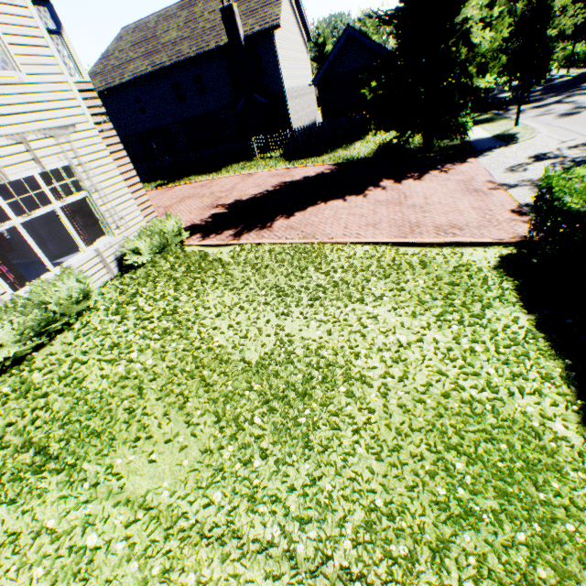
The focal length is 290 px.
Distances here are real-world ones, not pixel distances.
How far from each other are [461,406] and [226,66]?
2658 cm

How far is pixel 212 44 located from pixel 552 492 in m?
28.0

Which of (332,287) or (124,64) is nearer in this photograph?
(332,287)

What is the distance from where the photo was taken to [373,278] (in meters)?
6.80

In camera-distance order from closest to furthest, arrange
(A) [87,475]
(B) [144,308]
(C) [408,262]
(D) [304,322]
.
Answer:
(A) [87,475] → (D) [304,322] → (B) [144,308] → (C) [408,262]

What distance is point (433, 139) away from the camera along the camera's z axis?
18.0m

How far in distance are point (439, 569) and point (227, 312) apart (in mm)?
4994

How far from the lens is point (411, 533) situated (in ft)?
9.70

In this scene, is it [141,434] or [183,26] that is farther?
[183,26]

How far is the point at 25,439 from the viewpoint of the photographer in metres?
3.92

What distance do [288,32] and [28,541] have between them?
30.0 metres

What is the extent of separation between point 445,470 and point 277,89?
81.6 ft

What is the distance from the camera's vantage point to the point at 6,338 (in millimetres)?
5242

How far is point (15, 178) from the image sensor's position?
5.95 meters

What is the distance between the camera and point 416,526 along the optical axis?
3.02 m

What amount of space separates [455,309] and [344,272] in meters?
2.56

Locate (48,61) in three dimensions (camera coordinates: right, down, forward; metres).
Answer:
(-5.52, -5.23, 6.63)

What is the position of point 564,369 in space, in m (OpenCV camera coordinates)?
(3.98, 1.12, 4.30)

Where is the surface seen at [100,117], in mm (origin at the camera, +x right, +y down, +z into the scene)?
(-5473, -4979, 8320)

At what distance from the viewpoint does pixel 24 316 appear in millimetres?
5602

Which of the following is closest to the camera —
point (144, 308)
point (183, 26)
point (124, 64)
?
point (144, 308)

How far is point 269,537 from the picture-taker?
119 inches
